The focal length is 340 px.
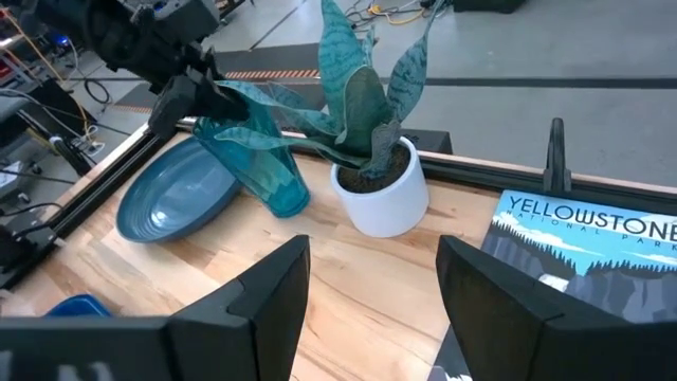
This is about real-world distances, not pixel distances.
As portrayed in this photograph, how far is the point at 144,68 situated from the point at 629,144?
5.602ft

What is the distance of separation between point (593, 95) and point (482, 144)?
558 millimetres

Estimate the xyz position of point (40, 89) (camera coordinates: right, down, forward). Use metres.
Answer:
(-3.041, -1.066, 3.444)

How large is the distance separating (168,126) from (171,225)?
280mm

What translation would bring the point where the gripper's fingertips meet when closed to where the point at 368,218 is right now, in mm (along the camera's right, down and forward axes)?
(19, 7, 270)

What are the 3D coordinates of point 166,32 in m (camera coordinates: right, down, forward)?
(-0.174, -0.161, 0.339)

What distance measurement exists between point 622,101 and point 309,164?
1.692m

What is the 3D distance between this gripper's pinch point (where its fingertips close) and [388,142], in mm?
209

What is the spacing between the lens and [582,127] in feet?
4.974

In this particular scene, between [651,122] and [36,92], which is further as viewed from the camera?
[36,92]

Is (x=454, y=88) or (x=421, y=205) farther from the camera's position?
(x=454, y=88)

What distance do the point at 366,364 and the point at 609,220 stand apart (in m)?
0.262

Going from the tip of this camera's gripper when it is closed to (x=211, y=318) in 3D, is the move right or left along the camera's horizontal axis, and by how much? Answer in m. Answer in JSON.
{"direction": "left", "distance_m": 0.033}

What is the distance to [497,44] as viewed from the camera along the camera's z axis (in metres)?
2.196

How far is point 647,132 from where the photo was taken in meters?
1.383

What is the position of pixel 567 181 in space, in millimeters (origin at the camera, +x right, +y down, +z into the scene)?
(225, -14, 342)

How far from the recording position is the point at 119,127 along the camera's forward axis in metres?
3.738

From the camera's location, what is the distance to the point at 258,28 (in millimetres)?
4190

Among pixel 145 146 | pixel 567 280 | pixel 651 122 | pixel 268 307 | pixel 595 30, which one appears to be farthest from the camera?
pixel 595 30

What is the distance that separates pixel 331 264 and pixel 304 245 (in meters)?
0.309

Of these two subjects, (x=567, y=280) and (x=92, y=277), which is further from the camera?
(x=92, y=277)

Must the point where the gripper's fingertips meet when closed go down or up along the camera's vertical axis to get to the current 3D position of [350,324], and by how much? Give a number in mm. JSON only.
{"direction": "down", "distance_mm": 112}

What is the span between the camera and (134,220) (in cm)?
58.0

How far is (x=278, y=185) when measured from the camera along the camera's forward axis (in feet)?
1.408

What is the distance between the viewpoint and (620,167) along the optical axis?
132.1 centimetres

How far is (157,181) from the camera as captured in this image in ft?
2.098

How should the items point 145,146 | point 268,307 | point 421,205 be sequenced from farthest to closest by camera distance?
point 145,146 > point 421,205 > point 268,307
